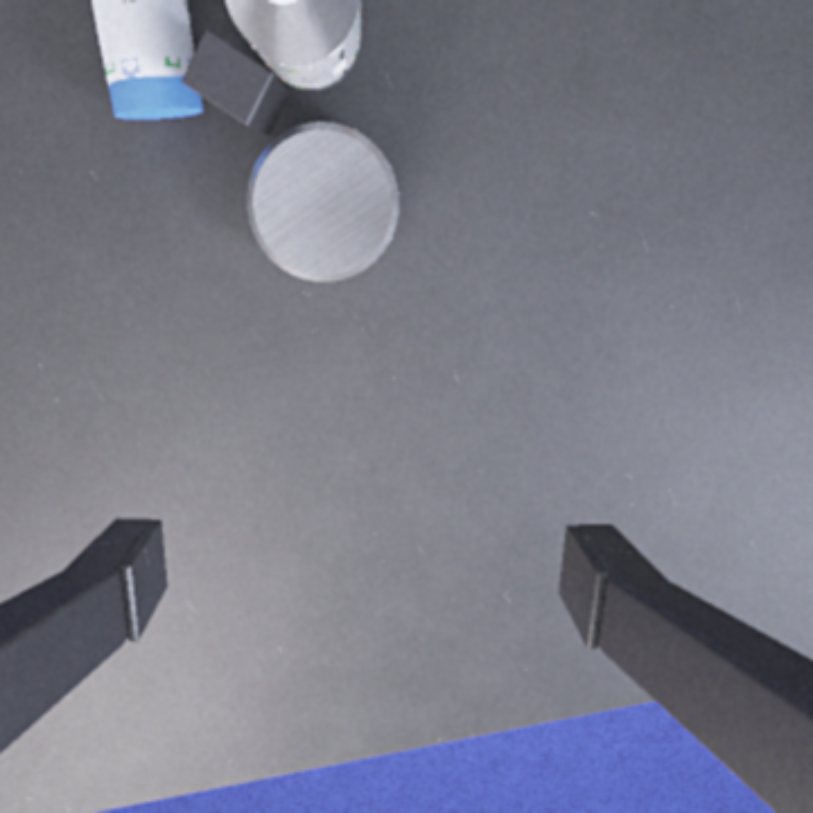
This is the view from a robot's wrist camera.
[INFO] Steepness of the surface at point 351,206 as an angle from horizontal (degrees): 0°
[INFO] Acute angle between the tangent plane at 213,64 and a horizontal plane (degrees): 0°
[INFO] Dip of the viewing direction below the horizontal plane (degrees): 69°
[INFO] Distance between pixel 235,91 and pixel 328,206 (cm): 8cm
